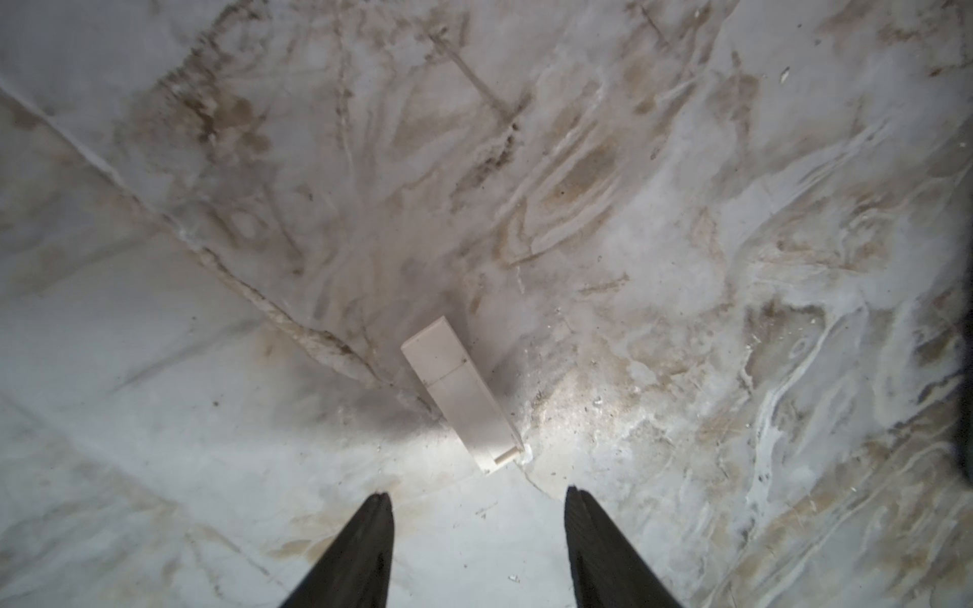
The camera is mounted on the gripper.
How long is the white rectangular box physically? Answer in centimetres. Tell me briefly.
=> Probably 5.5 cm.
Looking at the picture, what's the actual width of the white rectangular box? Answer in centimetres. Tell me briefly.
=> The white rectangular box: about 1.8 cm.
